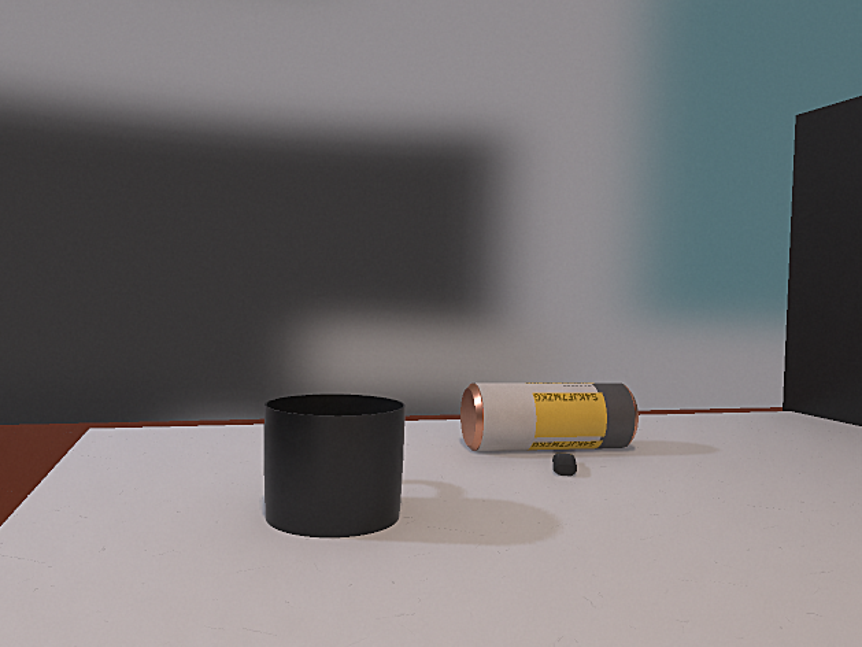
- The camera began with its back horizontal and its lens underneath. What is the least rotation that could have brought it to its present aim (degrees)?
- 88 deg
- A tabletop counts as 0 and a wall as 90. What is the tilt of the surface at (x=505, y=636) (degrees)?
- 0 deg
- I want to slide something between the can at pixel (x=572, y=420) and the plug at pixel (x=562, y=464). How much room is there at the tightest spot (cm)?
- 2cm
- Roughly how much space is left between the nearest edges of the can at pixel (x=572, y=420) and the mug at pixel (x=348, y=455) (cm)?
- 11cm
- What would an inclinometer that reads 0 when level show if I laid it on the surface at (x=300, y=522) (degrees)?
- 87 deg
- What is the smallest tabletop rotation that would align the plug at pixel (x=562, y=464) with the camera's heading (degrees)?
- 9 deg
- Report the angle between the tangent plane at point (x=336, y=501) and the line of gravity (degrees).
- 2 deg
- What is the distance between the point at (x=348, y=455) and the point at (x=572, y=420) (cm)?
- 25cm
